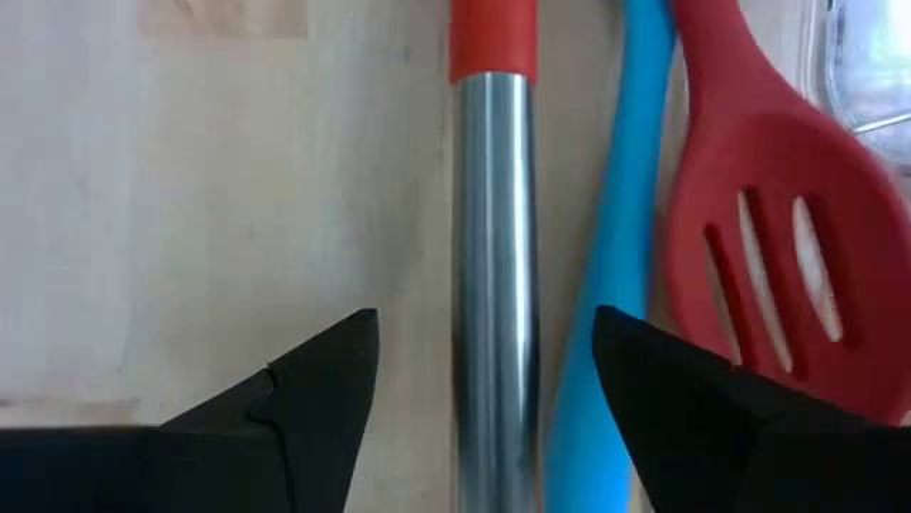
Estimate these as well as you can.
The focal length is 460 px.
- If the picture were reflected across its vertical centre line, is the silver shaft at <494, 301> then to the left or right of the red slotted spatula at <770, 154>?
- Right
- With image x growing to the right, if the target is the red slotted spatula at <770, 154> and the gripper is at the silver shaft at <494, 301>, is the error (target x minus gripper x) positive or negative?
- Positive
